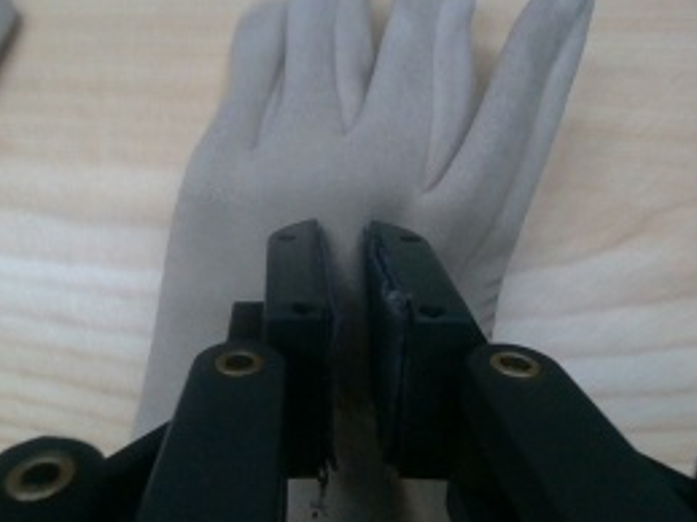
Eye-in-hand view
[request] Find the distance between point (318,130) and the camera.
[reply] Approximately 122 millimeters.
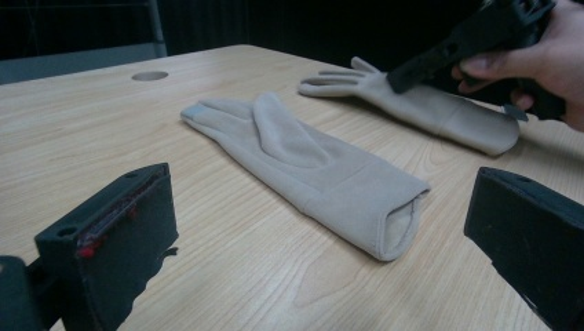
[request] Find the distance between point (438,93) and the camera.
[reply] Approximately 303 millimeters.
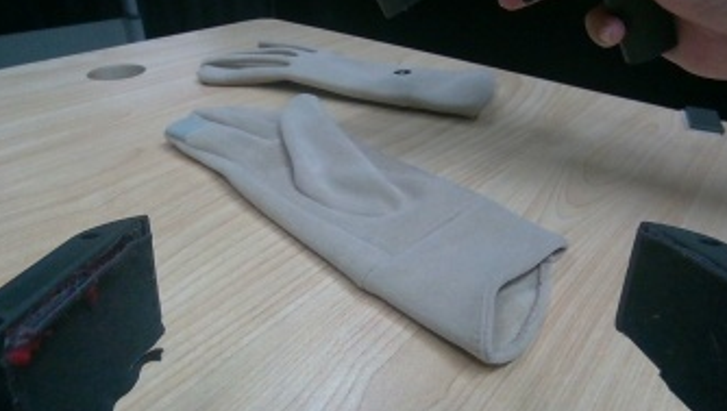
[request] Find the distance between point (116,316) and the camera.
[reply] Approximately 75 millimeters.
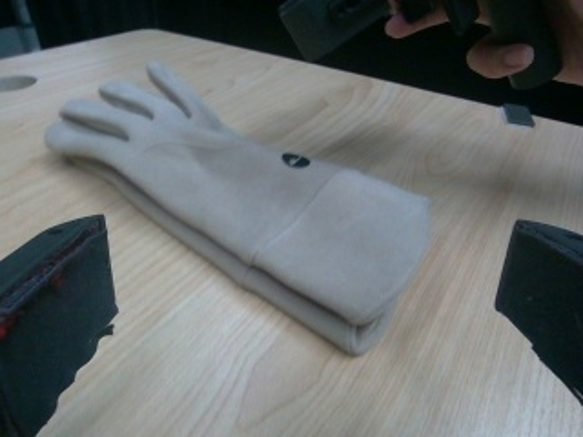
[request] Find the distance between point (306,396) and the camera.
[reply] Approximately 142 millimeters.
